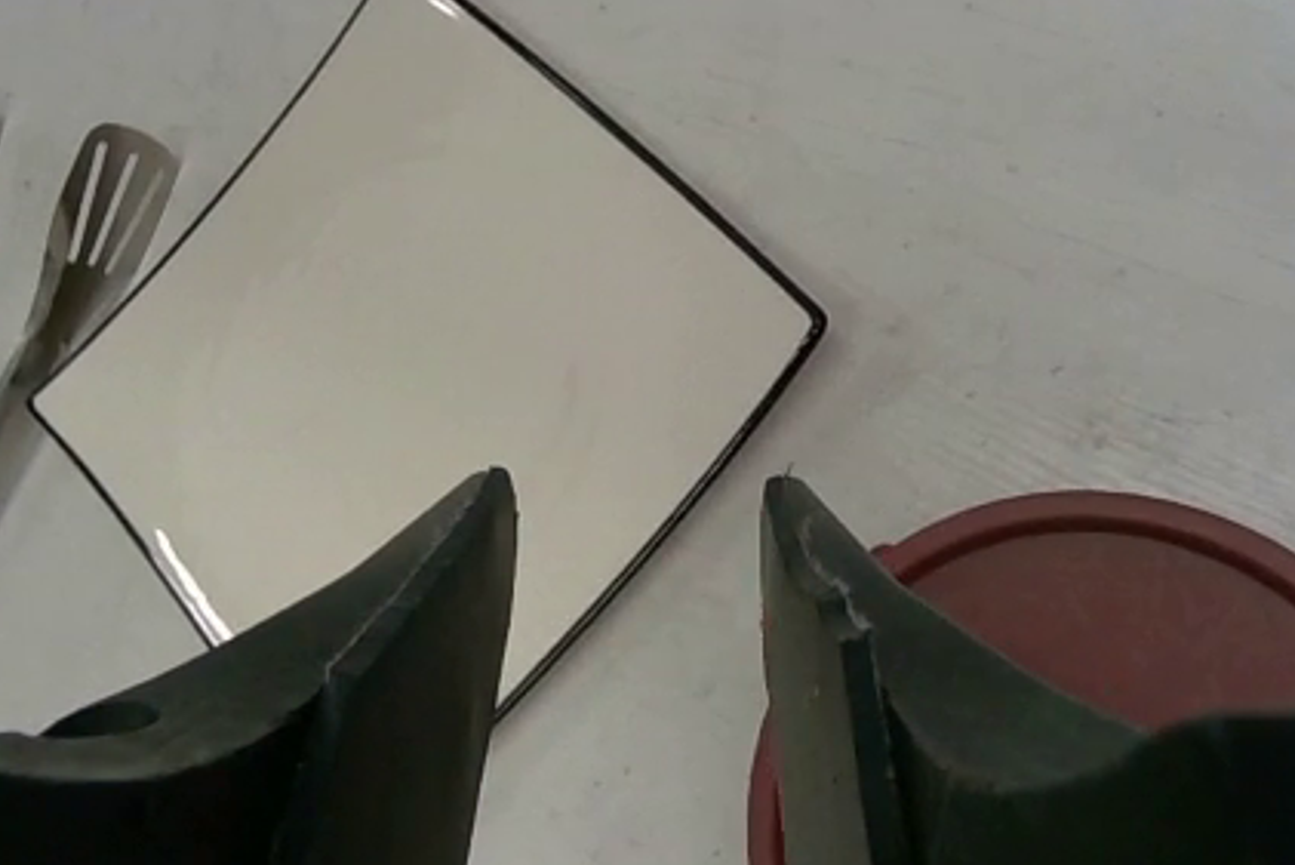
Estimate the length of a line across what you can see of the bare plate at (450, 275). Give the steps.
Actual size ≈ 21.5 cm
Opposite edges: (209, 639), (622, 131)
Size in the image = √((622 − 209)² + (639 − 131)²) = 655 px
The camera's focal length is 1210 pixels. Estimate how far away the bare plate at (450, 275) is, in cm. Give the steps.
Depth = focal length × actual size / size in the image = 1210 × 21.5 / 655 = 39.7 cm
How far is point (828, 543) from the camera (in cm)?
11.7
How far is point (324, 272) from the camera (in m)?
0.415
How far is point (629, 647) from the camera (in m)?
0.360
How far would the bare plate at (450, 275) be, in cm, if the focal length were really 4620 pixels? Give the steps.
Depth = focal length × actual size / size in the image = 4620 × 21.5 / 655 = 151.6 cm
